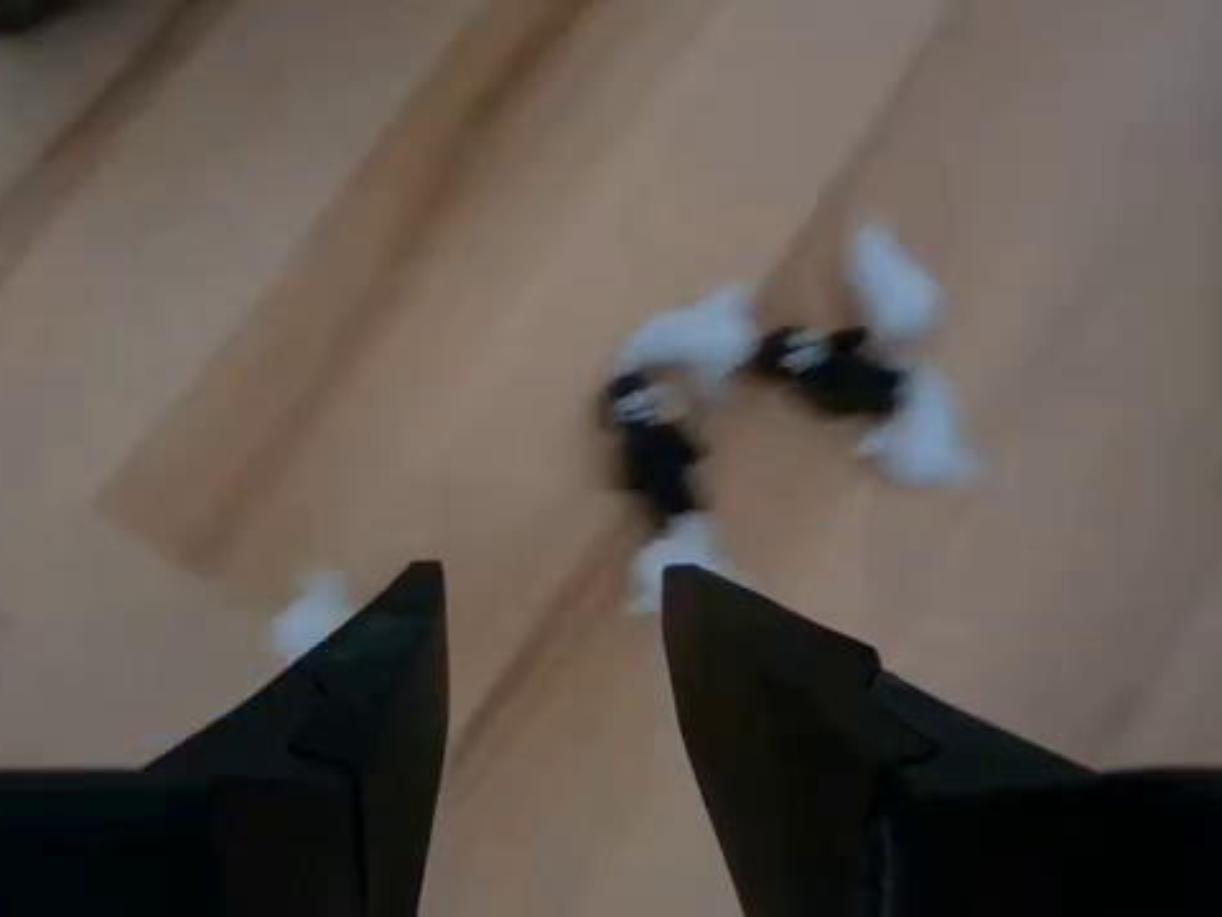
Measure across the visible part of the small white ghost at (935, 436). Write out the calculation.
Actual span ≈ 2.4 cm
Opposite edges: (903, 485), (956, 404)
Apparent span = √((956 - 903)² + (485 - 404)²) = 97 px
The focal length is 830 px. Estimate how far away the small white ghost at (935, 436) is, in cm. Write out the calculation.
Distance = focal length · actual span / apparent span = 830 · 2.4 / 97 = 20.5 cm
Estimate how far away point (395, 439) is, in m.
0.18
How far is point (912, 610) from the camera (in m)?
0.20
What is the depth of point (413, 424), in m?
0.18
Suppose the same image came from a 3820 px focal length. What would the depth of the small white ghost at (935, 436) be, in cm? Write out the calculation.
Distance = focal length · actual span / apparent span = 3820 · 2.4 / 97 = 94.5 cm
